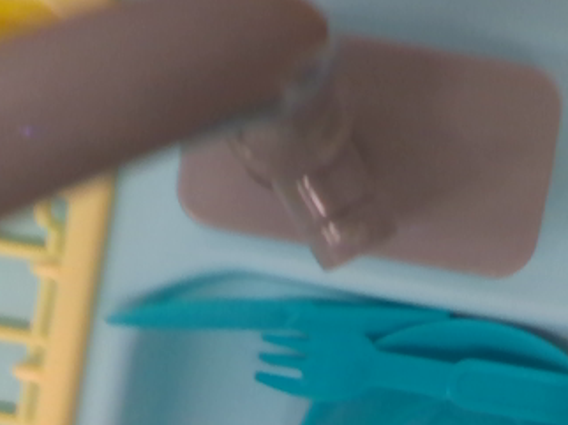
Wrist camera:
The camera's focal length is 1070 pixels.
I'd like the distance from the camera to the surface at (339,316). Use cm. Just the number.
29.4
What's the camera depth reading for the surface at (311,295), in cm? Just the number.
29.1
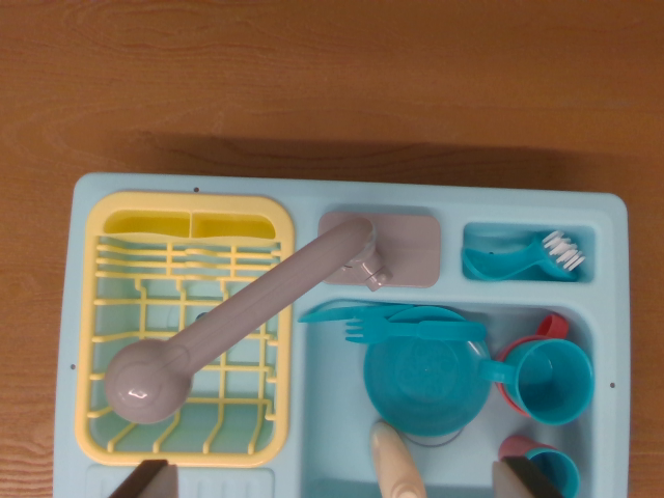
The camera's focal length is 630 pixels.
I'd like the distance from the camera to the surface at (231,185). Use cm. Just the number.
45.0
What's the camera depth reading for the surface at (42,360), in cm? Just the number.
53.5
